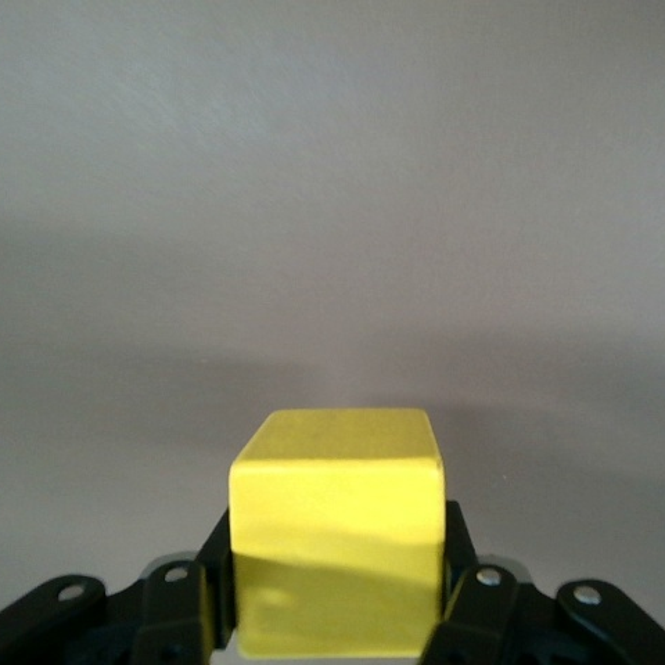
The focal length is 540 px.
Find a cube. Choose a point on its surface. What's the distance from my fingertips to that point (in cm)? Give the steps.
Where the fingertips would meet: at (349, 529), depth ~ 16.4 cm
Cube: at (335, 547), depth ~ 12.5 cm
Forward = object depth - fingertip depth = 12.5 - 16.4 = -3.9 cm
Right of the fingertips ~ 0.0 cm
Down from the fingertips ~ -1.0 cm
Distance = sqrt(forward**2 + right**2 + down**2) = sqrt((-3.9)**2 + 0.0**2 + (-1.0)**2) = 4.0 cm
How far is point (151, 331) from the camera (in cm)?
26.2
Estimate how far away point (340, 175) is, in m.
0.242
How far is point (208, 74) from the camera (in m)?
0.237
